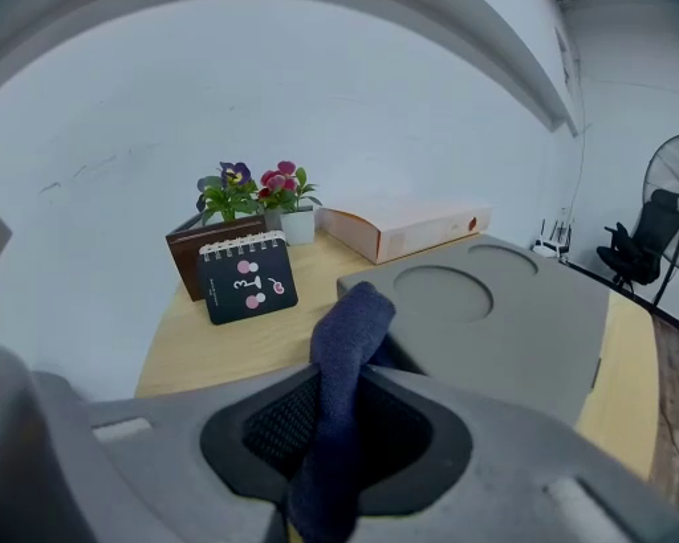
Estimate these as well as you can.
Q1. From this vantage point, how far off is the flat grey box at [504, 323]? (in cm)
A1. Looks like 10.8 centimeters.

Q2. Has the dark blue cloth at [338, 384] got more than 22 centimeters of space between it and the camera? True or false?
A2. false

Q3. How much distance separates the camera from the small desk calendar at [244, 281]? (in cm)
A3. I'd say 20.6 centimeters.

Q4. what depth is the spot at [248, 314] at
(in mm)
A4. The spot at [248, 314] sits about 206 millimeters away.

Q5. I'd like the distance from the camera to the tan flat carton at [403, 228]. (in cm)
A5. Its depth is about 27.4 centimeters.

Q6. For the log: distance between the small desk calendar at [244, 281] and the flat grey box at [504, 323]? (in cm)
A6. My estimate is 23.5 centimeters.

